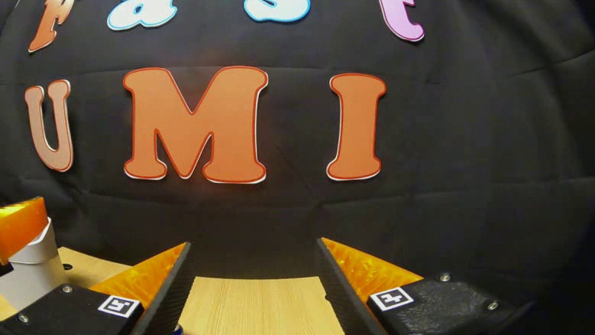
Does the spot at pixel (383,271) appear deeper in the image than the worktop at pixel (260,311)? Answer yes or no.
Answer: No
Depth to the spot at pixel (242,312), please. I need it in cm. Use a full sentence.
Answer: Measured from the camera, the spot at pixel (242,312) is 51.2 centimetres away.
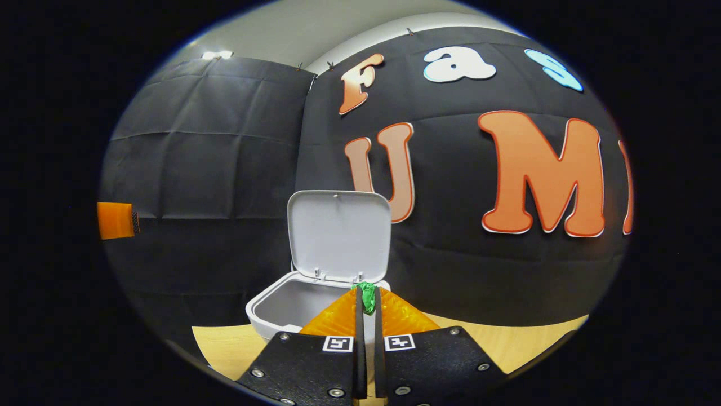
Does the spot at pixel (374,162) appear deeper in the image than the white plastic desktop bin at pixel (276,307)? Answer yes or no.
Answer: Yes
Depth to the spot at pixel (261,165), please. I need it in cm. Use a full sentence.
Answer: Measured from the camera, the spot at pixel (261,165) is 72.2 centimetres away.
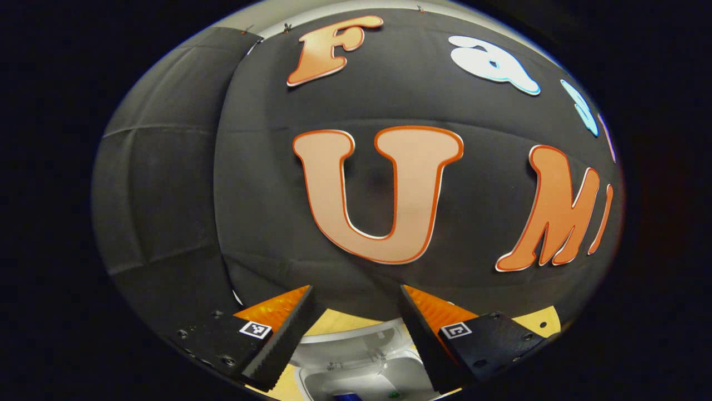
Does the spot at pixel (288,111) appear deeper in the image than the spot at pixel (479,159)? Answer yes or no.
Answer: Yes
Depth to the spot at pixel (357,312), please. I need it in cm. Use a full sentence.
Answer: Measured from the camera, the spot at pixel (357,312) is 52.7 centimetres away.
